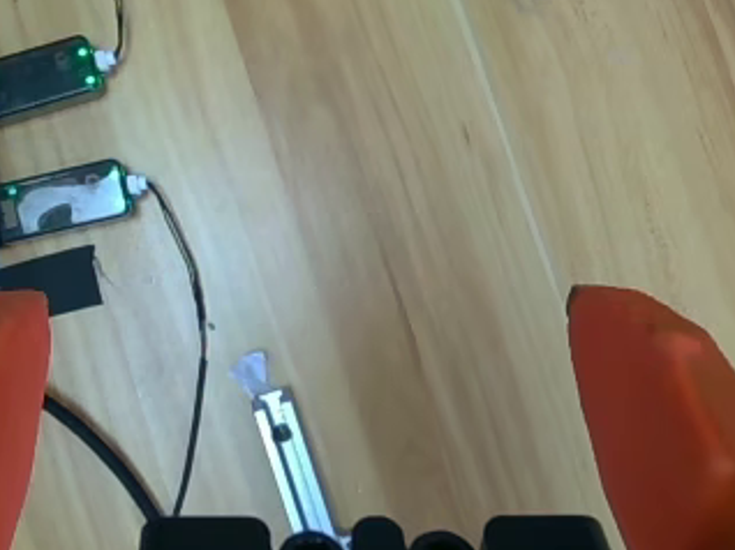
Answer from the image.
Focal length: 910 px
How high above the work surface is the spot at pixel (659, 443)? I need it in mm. 250mm
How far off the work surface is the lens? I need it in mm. 368mm
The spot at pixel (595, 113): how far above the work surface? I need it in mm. 0mm
